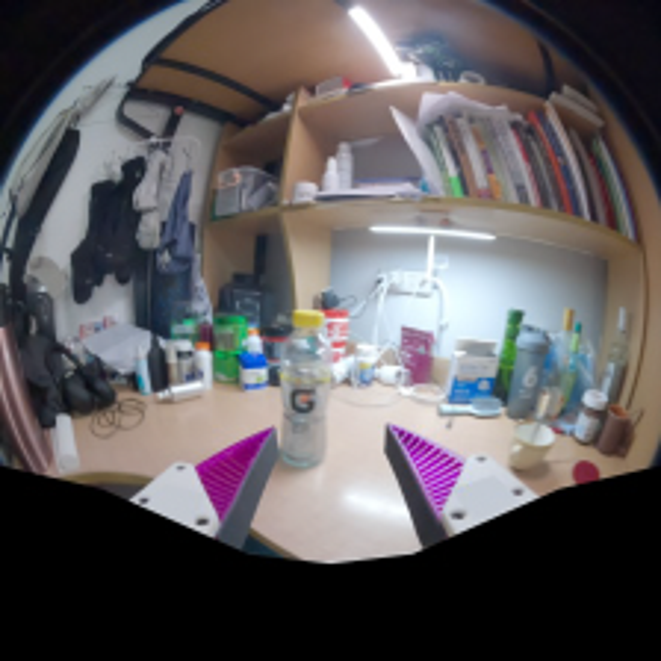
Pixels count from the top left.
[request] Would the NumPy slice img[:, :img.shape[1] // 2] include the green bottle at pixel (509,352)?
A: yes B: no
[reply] B
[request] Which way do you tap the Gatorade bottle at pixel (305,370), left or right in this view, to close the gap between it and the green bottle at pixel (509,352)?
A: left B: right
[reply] B
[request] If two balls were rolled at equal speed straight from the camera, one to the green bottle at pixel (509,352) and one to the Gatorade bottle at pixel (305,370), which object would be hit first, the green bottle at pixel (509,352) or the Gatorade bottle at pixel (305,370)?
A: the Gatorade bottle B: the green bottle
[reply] A
